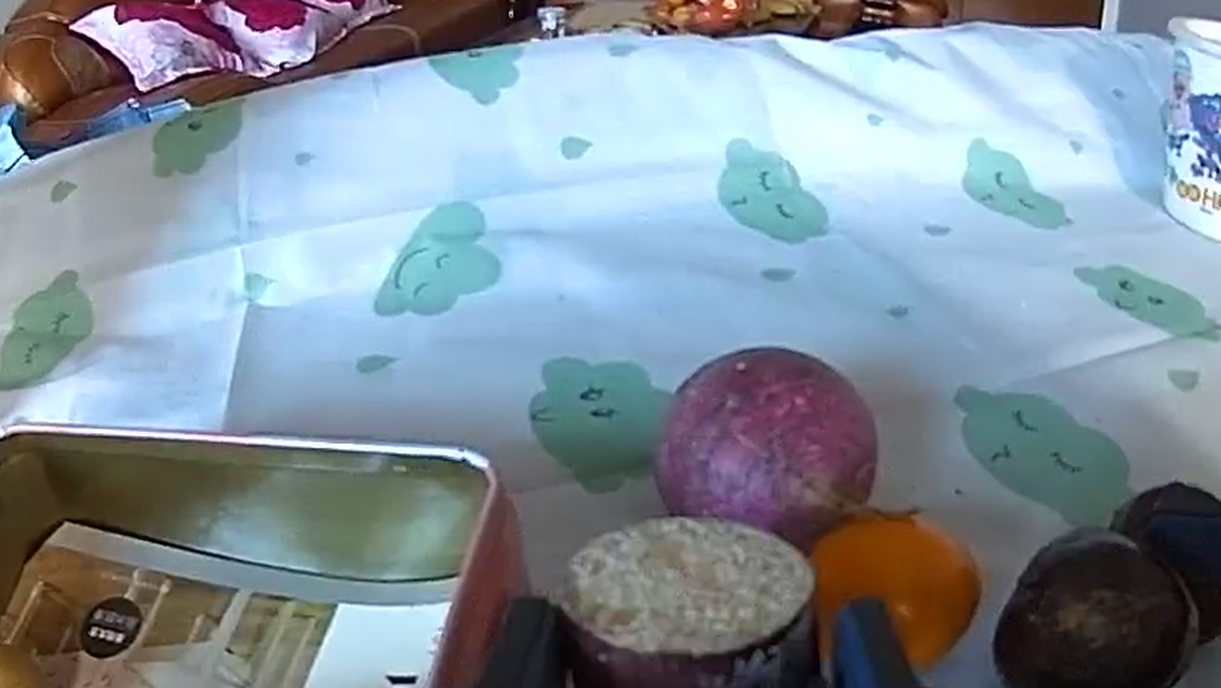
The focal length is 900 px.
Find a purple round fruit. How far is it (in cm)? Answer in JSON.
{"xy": [768, 435], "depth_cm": 19.2}
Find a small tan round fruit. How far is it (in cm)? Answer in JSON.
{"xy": [5, 687], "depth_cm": 14.6}
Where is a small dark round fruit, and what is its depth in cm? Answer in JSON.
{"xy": [1093, 634], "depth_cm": 15.8}
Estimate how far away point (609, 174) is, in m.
0.382
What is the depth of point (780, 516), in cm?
19.0
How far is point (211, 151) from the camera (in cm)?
34.2
